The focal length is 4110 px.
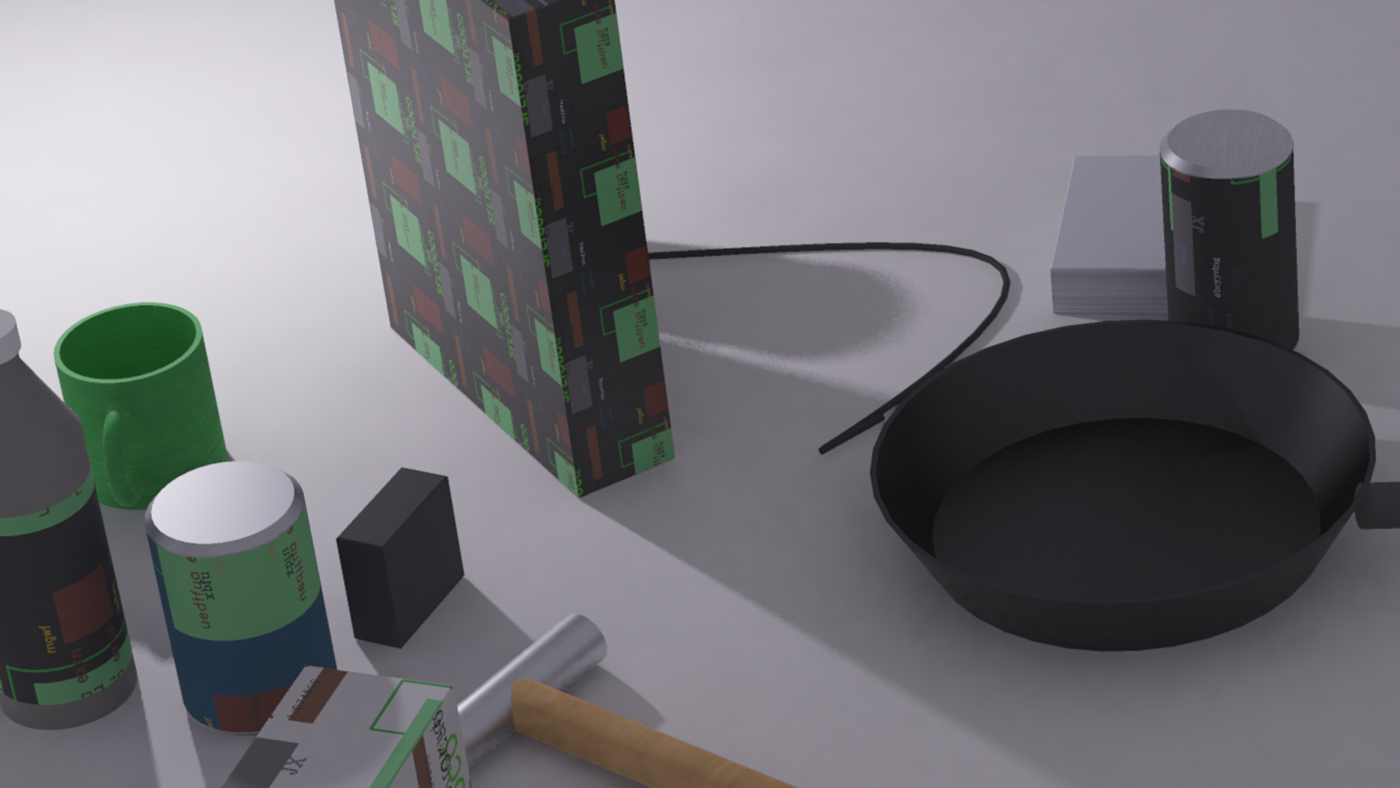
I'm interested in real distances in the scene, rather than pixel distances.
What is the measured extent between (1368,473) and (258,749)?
1.750 feet

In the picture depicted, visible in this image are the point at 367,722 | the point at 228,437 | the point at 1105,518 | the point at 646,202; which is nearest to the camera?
the point at 367,722

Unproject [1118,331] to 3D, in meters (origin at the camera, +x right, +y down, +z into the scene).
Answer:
(0.209, -0.031, 2.052)

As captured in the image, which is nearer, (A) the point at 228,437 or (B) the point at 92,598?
(B) the point at 92,598

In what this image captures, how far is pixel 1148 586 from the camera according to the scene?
76.11 inches

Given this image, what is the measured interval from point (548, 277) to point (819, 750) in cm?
27.9

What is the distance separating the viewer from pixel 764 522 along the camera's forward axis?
201.8cm

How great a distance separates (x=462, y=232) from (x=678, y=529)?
0.614ft

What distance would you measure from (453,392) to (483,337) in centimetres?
6.9

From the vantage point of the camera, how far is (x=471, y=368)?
2.120 metres

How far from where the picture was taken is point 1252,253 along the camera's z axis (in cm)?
204.0

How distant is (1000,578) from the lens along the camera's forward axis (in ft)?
6.402

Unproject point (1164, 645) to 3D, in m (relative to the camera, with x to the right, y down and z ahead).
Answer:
(0.214, 0.116, 1.897)

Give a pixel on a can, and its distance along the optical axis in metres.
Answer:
(238, 590), 1.867 metres

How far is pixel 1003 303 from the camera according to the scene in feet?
7.086

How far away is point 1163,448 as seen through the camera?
2028mm

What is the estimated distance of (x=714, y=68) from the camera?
7.925 feet

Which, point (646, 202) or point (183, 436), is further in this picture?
point (646, 202)
